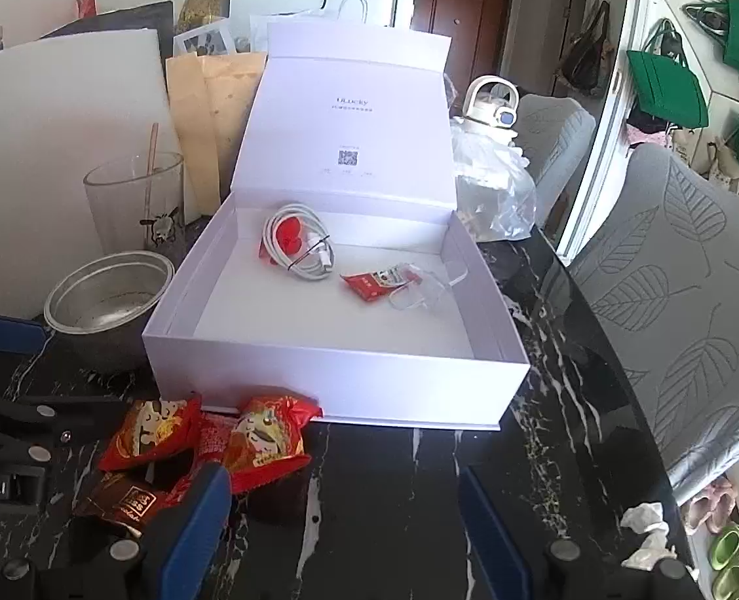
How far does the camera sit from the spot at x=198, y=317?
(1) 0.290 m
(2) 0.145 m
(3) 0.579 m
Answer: (1)
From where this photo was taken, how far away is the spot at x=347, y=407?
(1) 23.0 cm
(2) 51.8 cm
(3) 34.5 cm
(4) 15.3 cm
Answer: (1)
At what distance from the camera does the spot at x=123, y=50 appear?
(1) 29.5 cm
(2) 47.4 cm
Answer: (1)
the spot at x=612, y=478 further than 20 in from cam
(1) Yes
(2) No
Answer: (2)
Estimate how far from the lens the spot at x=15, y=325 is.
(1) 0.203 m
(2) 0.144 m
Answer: (2)
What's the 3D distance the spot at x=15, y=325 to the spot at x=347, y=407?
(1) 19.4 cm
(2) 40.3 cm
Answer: (1)
